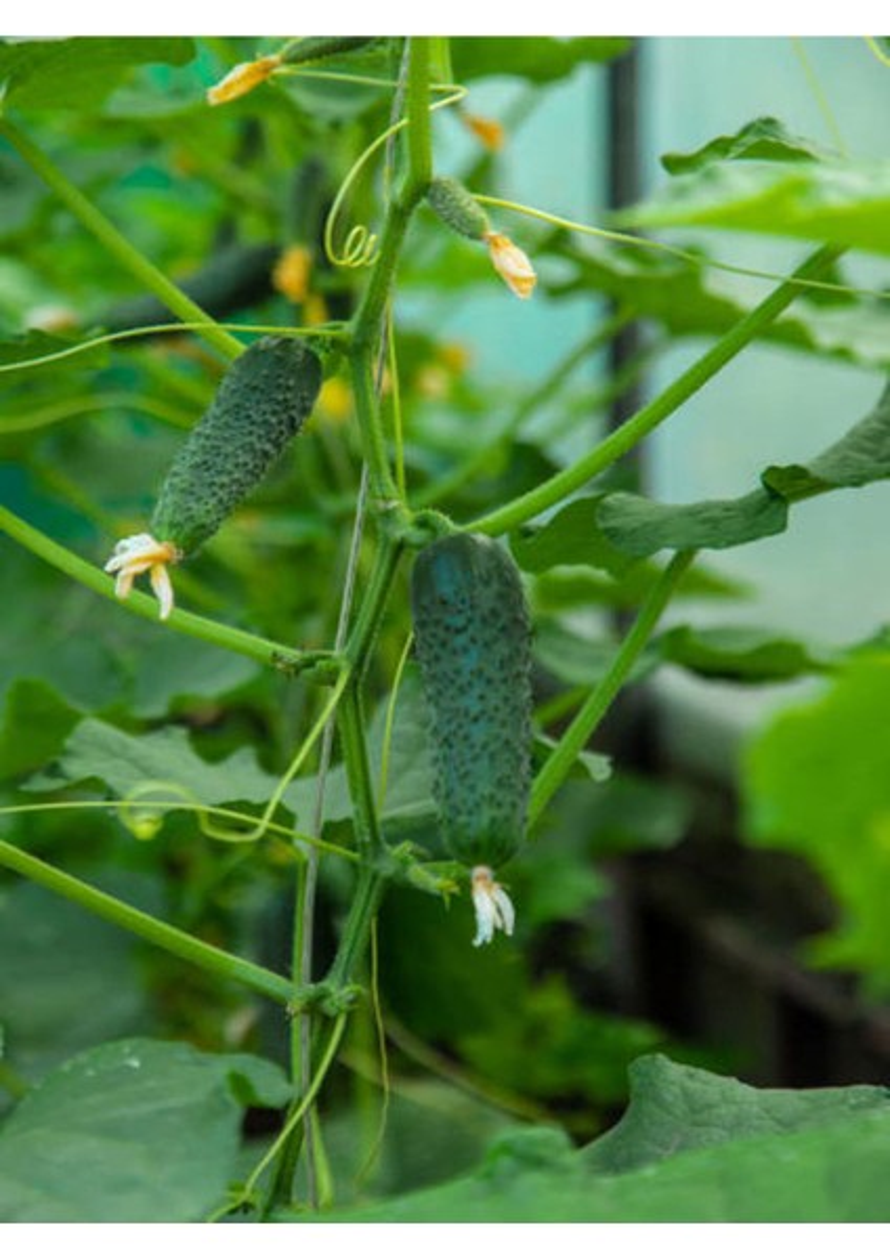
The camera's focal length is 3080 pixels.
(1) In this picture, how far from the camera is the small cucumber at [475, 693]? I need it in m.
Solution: 0.867
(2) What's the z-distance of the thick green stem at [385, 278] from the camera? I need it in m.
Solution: 0.902
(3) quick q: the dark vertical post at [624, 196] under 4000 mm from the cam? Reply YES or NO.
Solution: YES
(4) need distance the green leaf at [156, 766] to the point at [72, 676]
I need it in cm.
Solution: 35.1
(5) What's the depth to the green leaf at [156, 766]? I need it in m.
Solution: 1.034
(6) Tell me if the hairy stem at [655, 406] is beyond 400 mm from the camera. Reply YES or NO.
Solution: YES
